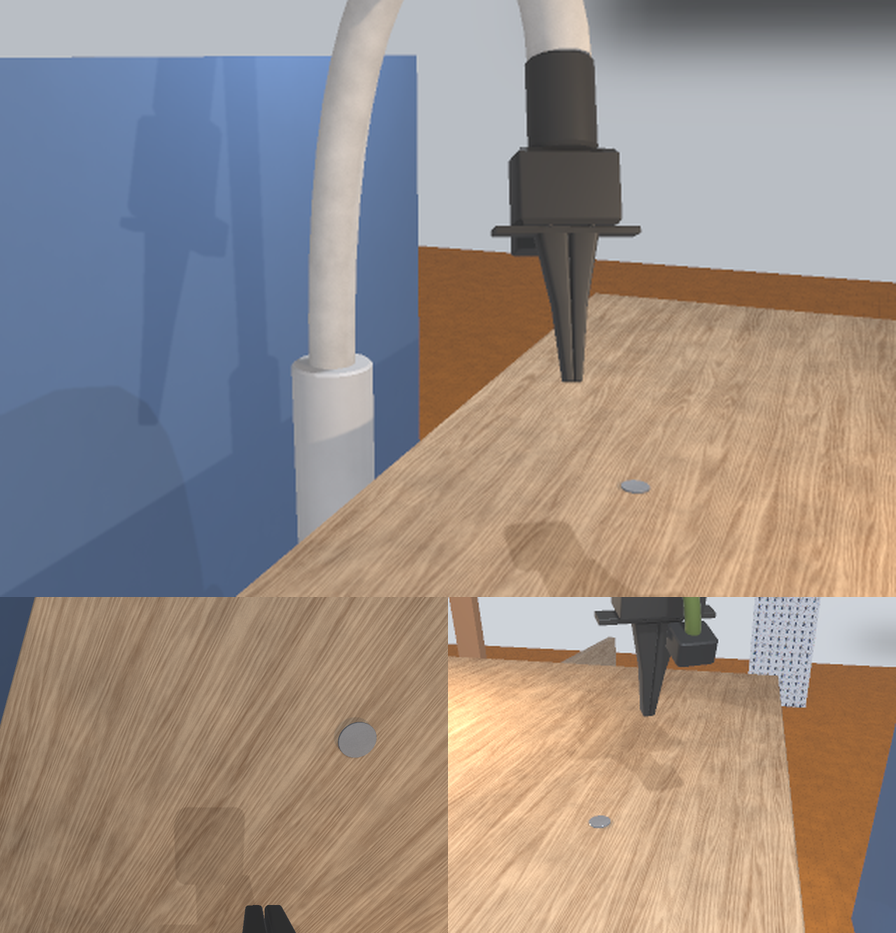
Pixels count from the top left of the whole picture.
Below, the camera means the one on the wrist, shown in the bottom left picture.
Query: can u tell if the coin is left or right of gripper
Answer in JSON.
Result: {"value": "right"}
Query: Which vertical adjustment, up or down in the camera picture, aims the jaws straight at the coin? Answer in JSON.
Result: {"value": "up"}
